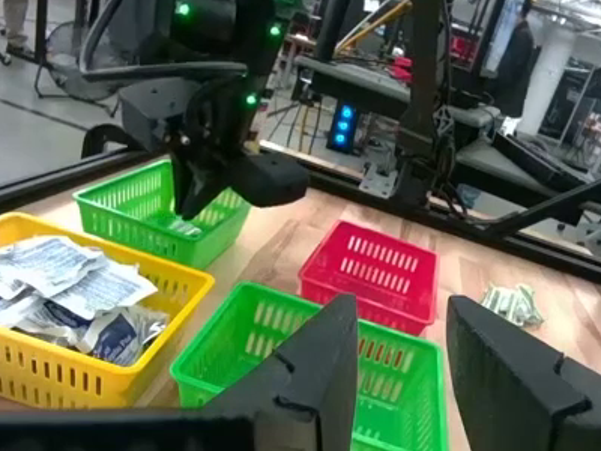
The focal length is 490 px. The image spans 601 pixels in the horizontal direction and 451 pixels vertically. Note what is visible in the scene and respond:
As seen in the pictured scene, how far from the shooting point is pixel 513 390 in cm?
6.7

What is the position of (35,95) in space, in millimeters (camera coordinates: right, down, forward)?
(-1818, -898, 3605)

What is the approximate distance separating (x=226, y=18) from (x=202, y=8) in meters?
0.021

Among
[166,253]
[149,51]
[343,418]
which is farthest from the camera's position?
[166,253]

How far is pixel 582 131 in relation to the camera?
3.948 m

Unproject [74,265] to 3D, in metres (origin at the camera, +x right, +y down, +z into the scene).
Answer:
(-0.140, 0.025, 0.324)

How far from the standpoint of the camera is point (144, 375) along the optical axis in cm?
29.1

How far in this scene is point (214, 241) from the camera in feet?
1.544

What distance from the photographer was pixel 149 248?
429 mm

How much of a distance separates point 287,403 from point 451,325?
4.8 cm

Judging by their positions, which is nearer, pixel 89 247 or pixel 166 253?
pixel 89 247

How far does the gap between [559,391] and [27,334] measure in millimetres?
295

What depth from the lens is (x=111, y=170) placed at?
0.634 meters

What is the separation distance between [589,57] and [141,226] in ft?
14.567

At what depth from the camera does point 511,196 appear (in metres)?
1.018

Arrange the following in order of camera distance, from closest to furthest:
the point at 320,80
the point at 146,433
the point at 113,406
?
the point at 146,433 → the point at 113,406 → the point at 320,80

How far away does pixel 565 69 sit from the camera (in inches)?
152.55

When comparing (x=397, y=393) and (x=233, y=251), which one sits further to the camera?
(x=233, y=251)

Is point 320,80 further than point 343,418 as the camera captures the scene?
Yes

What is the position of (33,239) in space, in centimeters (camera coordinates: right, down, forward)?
(-17.1, 1.0, 33.7)

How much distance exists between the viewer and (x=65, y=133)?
10.368ft

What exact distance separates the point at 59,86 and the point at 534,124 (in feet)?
12.736
